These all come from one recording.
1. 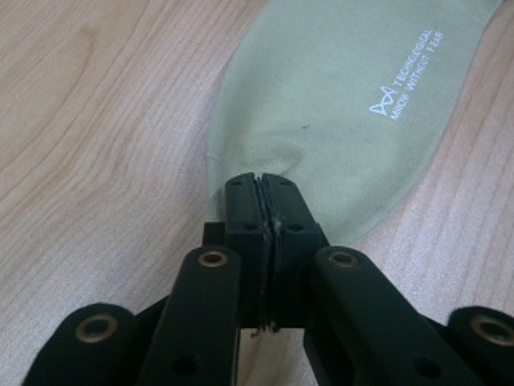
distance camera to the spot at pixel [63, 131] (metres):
0.121
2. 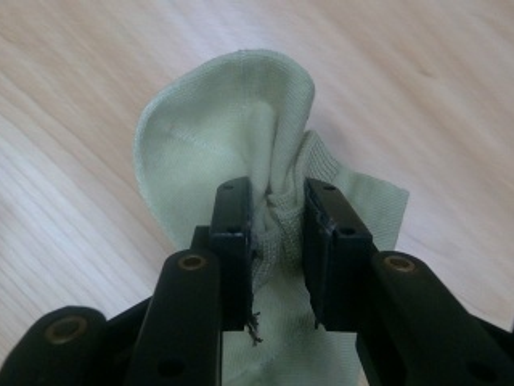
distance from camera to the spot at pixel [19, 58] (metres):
0.162
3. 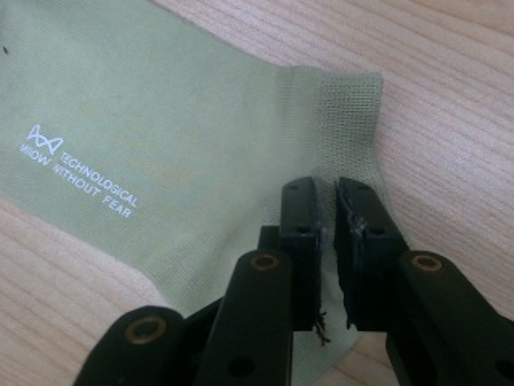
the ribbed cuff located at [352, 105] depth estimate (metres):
0.091
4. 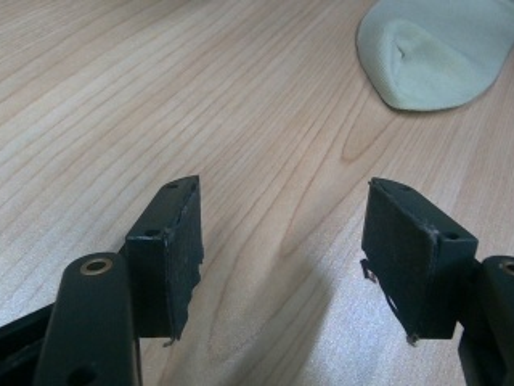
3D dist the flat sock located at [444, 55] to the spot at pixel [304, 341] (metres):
0.162
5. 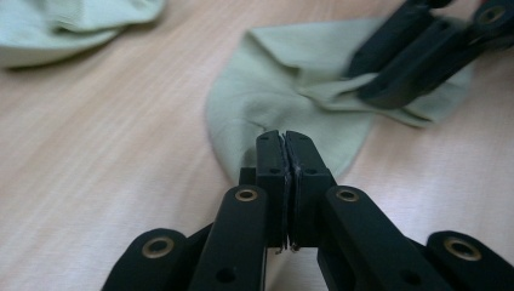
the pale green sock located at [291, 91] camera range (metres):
0.116
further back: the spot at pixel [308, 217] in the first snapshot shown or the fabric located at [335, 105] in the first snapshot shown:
fabric located at [335, 105] in the first snapshot shown
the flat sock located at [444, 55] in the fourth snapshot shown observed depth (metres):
0.181
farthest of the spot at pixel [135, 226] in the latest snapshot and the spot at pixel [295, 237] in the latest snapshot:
spot at pixel [135, 226] in the latest snapshot
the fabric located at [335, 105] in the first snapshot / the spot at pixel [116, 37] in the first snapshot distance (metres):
0.092
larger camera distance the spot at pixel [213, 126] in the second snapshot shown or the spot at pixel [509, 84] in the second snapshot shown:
spot at pixel [509, 84] in the second snapshot shown
